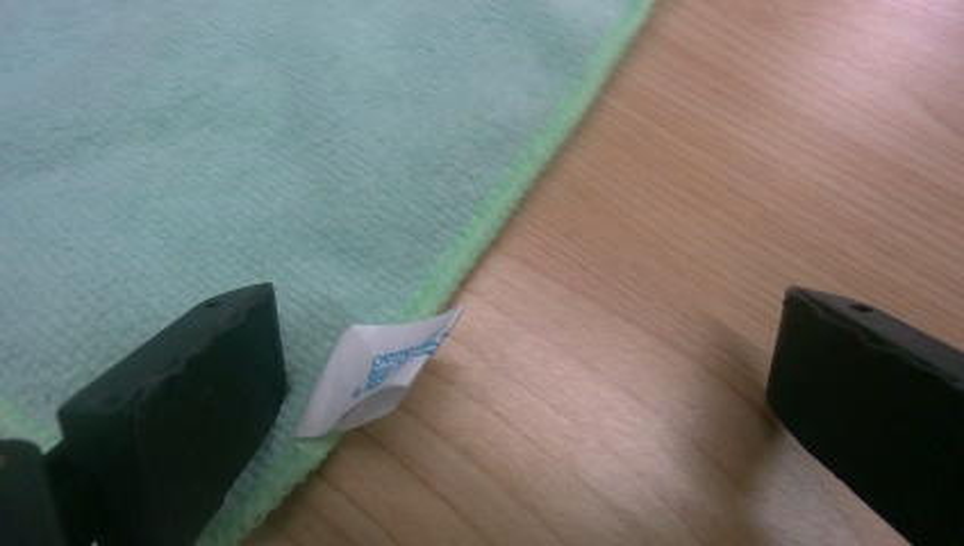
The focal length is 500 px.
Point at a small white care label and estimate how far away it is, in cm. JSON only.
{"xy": [380, 356], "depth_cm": 8.5}
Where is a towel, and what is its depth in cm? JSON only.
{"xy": [303, 144], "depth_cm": 12.1}
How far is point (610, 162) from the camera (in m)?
0.121
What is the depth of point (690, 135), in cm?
12.5
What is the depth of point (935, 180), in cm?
12.0
